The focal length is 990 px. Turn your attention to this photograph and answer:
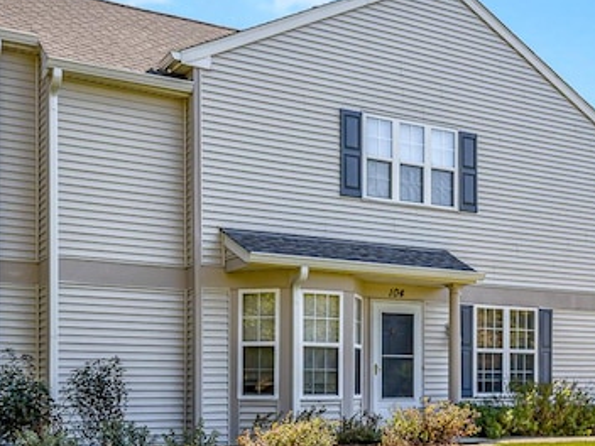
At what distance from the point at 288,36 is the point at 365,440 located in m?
6.70

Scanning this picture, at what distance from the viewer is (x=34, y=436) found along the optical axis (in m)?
12.4

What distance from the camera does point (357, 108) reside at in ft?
56.5

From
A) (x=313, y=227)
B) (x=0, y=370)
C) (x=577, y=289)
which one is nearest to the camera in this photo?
(x=0, y=370)

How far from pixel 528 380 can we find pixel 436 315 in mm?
2663

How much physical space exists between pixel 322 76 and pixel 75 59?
428 cm

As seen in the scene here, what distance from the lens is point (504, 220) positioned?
1897 centimetres

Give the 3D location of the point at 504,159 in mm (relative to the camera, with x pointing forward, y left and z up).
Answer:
(19119, -4036, 1236)

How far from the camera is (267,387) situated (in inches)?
604

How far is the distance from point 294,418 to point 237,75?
548cm

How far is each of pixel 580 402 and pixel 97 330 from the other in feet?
30.0

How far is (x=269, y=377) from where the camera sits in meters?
15.4

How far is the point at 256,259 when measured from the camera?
14567mm

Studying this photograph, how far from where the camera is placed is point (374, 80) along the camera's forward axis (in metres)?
17.5

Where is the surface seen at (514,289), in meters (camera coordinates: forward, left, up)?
(18.99, -4.20, -1.29)

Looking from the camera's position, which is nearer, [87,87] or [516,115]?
[87,87]

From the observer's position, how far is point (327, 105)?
16.9m

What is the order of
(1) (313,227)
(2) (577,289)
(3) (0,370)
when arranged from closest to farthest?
1. (3) (0,370)
2. (1) (313,227)
3. (2) (577,289)

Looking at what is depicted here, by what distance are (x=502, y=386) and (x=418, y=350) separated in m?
2.23

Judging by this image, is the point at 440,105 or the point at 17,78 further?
the point at 440,105

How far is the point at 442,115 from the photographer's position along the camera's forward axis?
18.3 metres

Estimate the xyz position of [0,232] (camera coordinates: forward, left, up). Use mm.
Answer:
(14558, 4273, -130)

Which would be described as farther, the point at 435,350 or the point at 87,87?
the point at 435,350
